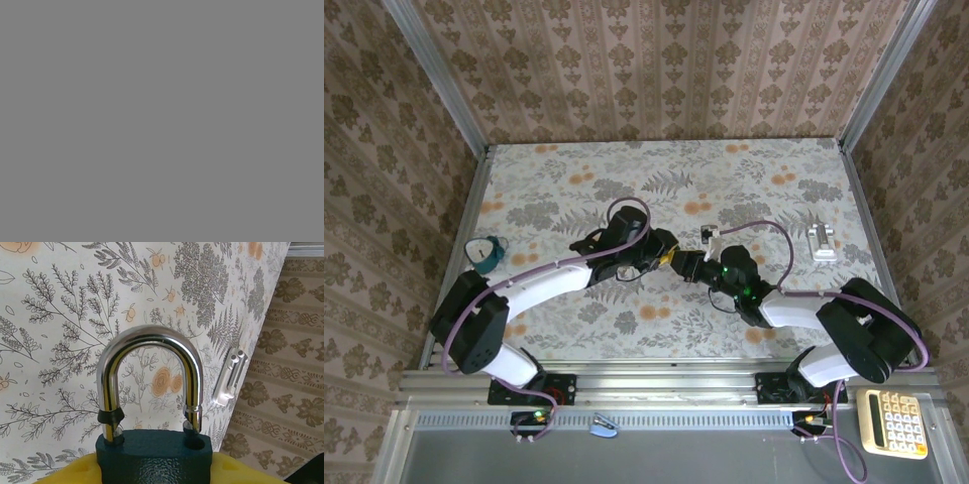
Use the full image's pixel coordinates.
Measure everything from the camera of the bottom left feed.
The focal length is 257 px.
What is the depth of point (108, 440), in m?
0.083
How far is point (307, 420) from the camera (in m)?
0.577
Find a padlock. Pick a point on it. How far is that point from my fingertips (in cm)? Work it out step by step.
Where the fingertips would meet: pixel (158, 469), depth ≈ 9.4 cm
Padlock: pixel (154, 475), depth ≈ 7.8 cm
Ahead = object depth - fingertip depth = 7.8 - 9.4 = -1.6 cm
Right of the fingertips ≈ -0.1 cm
Down from the fingertips ≈ -0.4 cm
Straight-line distance = √(ahead² + right² + down²) = √((-1.6)² + (-0.1)² + (-0.4)²) = 1.7 cm
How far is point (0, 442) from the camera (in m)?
0.181
